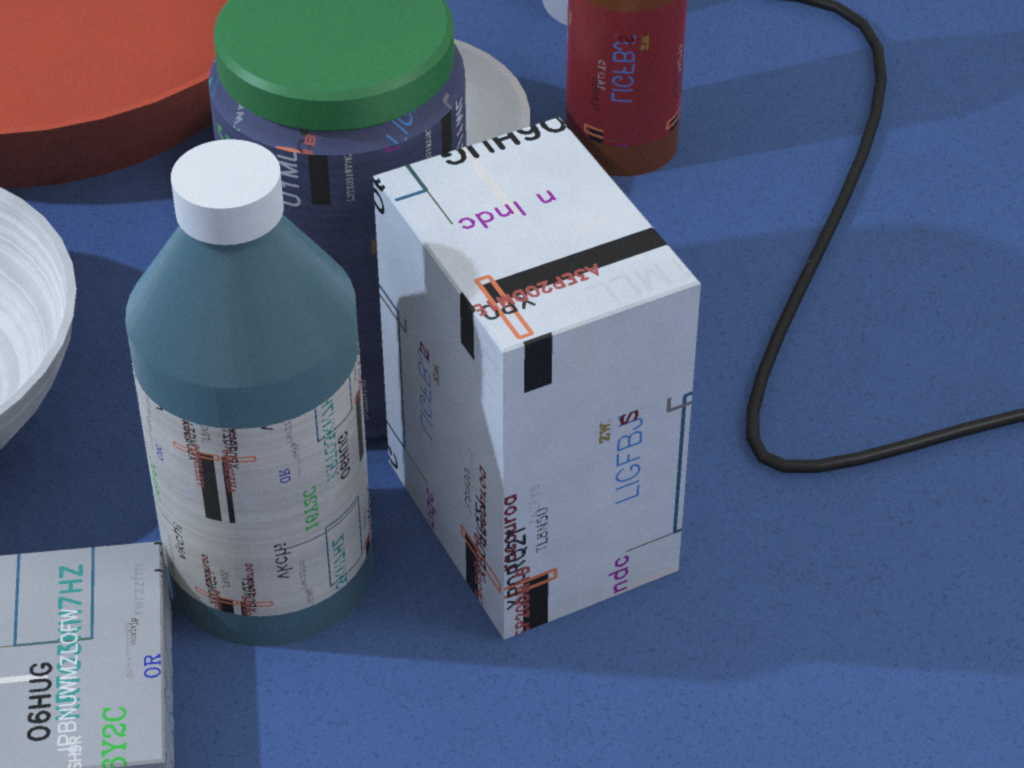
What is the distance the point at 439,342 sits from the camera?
675 mm

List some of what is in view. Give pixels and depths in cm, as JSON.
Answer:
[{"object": "box", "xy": [535, 371], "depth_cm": 63.7}]

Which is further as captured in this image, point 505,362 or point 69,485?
point 69,485

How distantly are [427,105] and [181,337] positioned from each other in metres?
0.12

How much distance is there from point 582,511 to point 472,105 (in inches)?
9.74

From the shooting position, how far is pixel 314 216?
0.70 m

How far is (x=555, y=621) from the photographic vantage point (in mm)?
720

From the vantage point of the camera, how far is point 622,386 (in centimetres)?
66.0

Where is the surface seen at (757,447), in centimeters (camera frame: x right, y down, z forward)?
(8.4, 2.2, 76.9)

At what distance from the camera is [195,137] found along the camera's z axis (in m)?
0.90

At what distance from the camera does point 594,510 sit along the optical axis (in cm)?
69.2

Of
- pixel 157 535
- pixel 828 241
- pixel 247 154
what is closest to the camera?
pixel 247 154

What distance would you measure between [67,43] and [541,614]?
14.30 inches

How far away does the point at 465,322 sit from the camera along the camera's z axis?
0.65 meters

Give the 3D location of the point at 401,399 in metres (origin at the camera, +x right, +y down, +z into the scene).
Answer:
(-0.036, 0.005, 0.731)

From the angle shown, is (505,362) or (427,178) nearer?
(505,362)

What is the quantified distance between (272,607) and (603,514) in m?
0.11

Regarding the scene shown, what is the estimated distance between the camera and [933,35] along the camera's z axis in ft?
3.10
